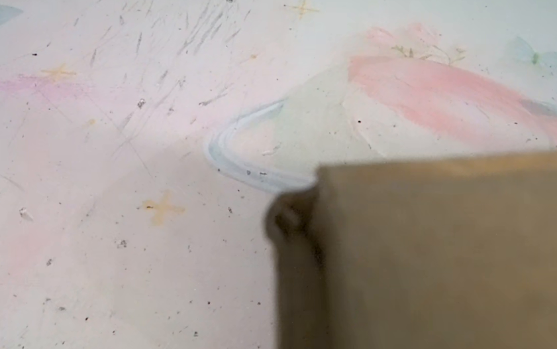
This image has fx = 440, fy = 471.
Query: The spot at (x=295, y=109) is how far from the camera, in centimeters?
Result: Roughly 32.2 centimeters from the viewpoint.
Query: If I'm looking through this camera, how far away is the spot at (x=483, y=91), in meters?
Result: The camera is 0.349 meters from the spot at (x=483, y=91).
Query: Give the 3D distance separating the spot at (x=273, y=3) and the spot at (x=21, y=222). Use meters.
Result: Approximately 0.260 meters.
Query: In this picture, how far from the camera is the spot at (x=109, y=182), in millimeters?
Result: About 273 millimeters from the camera.
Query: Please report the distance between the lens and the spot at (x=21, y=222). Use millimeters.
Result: About 252 millimeters.
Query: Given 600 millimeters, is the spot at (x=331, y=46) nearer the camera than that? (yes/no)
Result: Yes.
